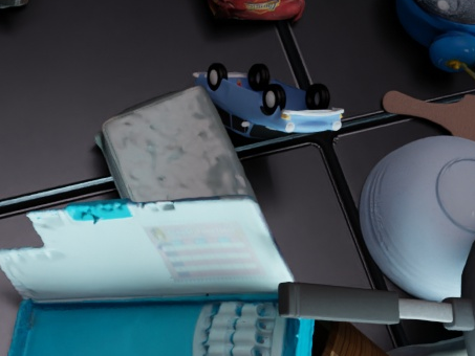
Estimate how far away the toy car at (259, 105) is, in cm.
78.4
